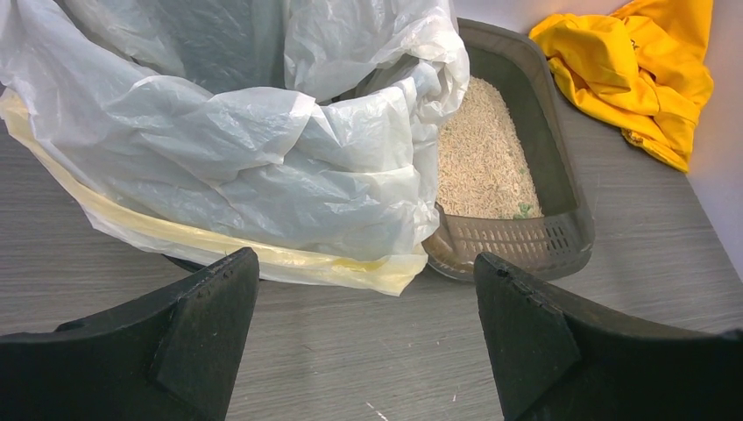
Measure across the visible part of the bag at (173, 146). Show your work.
True span ≈ 22.2 cm
Opposite edges: (27, 146), (435, 146)
Apparent span = 435 - 27 = 408 px
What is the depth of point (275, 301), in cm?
38.3
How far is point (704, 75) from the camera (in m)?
0.643
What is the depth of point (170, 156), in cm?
16.5
